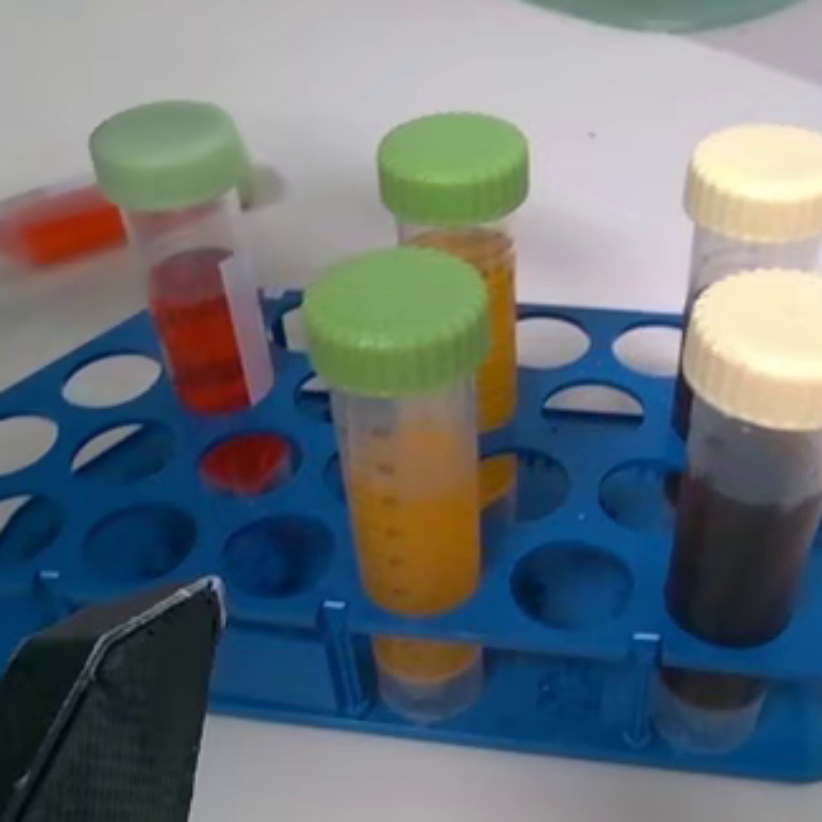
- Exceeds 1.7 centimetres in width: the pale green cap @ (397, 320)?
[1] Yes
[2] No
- 1
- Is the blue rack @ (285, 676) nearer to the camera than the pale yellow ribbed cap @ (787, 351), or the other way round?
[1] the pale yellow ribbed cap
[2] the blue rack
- 1
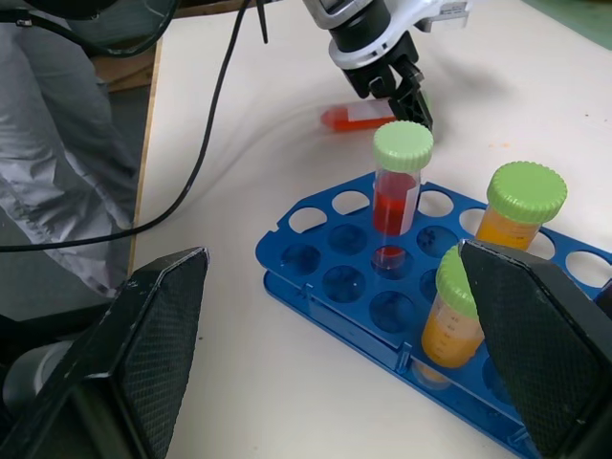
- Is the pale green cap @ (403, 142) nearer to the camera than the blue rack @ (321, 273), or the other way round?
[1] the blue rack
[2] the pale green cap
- 2
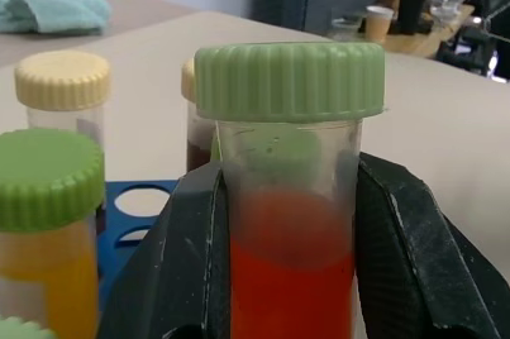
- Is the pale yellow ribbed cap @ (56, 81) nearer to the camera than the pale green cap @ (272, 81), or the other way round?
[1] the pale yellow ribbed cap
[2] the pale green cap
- 2
